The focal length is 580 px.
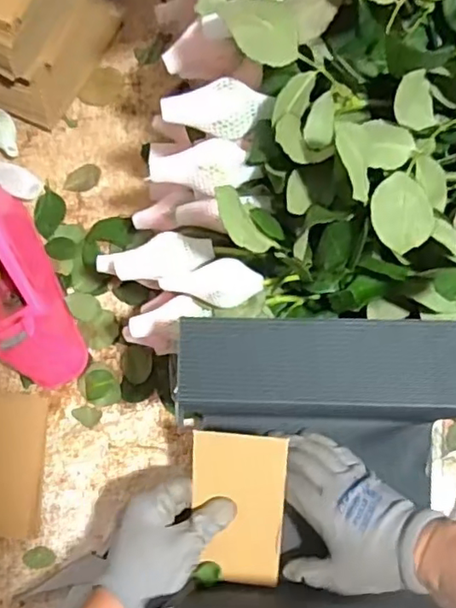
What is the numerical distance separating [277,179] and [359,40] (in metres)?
0.11

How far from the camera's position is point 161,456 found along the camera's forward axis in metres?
0.56

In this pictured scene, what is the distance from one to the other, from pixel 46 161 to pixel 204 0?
0.891 ft

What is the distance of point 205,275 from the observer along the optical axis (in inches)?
18.30

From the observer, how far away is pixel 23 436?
0.57 m

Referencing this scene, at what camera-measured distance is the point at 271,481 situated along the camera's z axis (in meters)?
0.47

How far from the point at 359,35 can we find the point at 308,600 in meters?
0.43

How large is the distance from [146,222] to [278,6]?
8.70 inches

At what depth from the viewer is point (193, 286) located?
0.47 meters

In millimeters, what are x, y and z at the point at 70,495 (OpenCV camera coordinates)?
(-158, 195, 554)

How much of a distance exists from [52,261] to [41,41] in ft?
0.66

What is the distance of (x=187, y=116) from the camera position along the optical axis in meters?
0.44

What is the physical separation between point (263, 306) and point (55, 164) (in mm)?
308

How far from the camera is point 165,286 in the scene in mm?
476

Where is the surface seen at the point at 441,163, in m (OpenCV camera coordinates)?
(0.157, -0.096, 0.449)

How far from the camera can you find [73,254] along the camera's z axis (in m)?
0.61

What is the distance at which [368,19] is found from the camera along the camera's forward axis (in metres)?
0.44

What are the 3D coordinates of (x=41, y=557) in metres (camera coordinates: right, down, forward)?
(-0.184, 0.252, 0.533)
